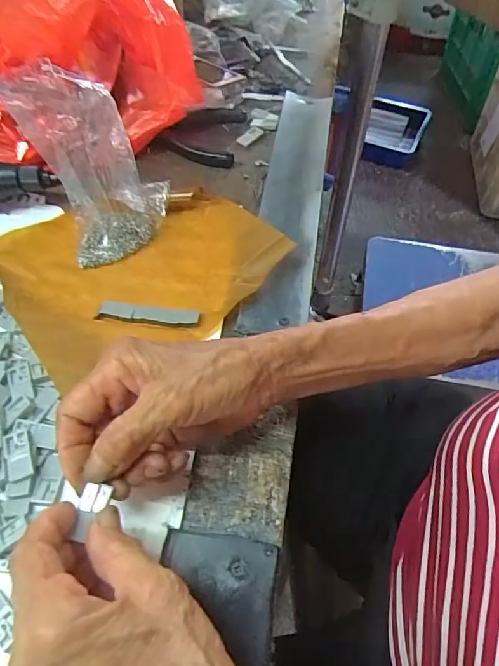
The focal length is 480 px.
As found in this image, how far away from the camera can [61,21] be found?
459mm

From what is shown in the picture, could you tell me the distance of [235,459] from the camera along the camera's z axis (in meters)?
0.28

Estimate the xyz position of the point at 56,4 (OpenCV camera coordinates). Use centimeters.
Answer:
(-17.4, -29.7, 45.0)

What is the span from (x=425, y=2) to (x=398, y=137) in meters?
0.91

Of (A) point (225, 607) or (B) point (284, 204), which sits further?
(B) point (284, 204)

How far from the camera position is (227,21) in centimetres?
67.3

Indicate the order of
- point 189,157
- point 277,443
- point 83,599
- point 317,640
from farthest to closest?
point 189,157 > point 317,640 > point 277,443 > point 83,599

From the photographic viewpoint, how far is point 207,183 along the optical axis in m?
0.46

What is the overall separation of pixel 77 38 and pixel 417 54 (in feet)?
7.77

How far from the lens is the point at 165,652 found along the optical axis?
0.536 feet

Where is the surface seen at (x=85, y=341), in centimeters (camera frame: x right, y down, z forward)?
(-11.2, 0.6, 33.1)

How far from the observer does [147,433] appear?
0.736 ft

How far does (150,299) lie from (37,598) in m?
0.23

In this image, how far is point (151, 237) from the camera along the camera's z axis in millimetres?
401

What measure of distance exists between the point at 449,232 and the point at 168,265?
1271 millimetres

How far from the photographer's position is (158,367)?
236 millimetres

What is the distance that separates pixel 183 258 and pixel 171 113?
170 mm

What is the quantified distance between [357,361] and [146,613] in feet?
0.56

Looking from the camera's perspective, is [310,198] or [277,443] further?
[310,198]

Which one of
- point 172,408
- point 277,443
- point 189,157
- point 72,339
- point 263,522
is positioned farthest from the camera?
point 189,157

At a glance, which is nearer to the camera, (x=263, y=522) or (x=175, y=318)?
(x=263, y=522)

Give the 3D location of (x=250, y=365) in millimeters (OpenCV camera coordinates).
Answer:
(1, 16, 241)

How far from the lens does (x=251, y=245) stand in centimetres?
36.2
